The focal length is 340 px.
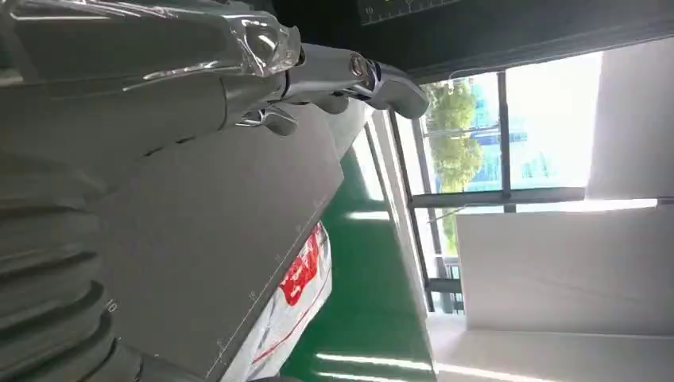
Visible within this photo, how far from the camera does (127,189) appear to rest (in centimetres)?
19.4

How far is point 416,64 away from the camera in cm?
33.6

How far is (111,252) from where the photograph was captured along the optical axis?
18.4cm
